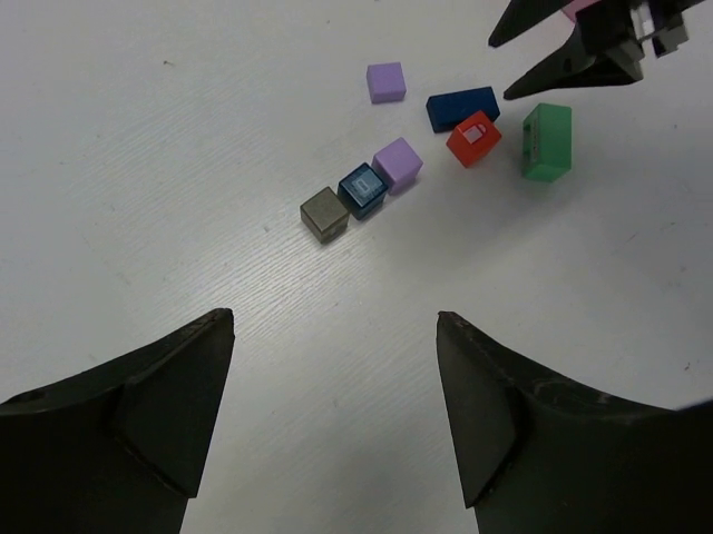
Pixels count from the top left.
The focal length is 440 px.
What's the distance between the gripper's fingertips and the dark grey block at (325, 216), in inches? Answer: 7.9 in
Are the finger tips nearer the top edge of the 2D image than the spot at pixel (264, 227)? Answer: no
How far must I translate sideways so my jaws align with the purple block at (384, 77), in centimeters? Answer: right by 3.6 cm
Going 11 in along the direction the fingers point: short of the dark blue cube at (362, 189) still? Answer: no
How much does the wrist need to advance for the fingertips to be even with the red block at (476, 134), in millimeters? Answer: 238 mm
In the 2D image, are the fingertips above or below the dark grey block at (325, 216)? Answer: below
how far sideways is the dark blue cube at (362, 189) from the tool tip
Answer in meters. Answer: right by 0.015 m
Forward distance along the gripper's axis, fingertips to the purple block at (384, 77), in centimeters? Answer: 29.6 cm
